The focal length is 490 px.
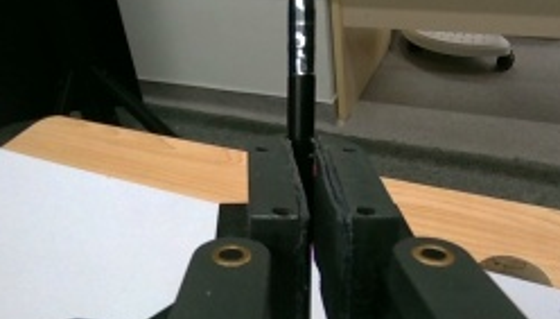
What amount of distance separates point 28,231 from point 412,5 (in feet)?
3.846

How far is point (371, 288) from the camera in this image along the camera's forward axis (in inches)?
3.03

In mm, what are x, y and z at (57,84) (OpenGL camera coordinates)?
(-621, 208, -1333)

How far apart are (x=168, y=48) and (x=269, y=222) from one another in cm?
164.6

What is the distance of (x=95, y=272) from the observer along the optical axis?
36.2 cm

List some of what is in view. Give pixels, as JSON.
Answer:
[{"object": "thin brush", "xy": [299, 21]}]

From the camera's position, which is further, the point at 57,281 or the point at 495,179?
the point at 495,179

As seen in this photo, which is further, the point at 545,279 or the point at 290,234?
the point at 545,279

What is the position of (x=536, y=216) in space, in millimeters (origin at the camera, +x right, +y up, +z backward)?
(197, -43, -387)

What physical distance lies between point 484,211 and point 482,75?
1.488 meters

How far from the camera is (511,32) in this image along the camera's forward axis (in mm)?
1265

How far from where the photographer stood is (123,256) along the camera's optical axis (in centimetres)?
37.4

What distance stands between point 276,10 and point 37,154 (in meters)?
1.026

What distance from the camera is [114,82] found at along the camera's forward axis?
145.3cm

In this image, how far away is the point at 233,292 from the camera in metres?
0.064

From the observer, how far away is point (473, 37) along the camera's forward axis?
1.720m

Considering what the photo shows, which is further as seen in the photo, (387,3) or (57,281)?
(387,3)

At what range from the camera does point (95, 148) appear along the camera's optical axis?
0.535 m
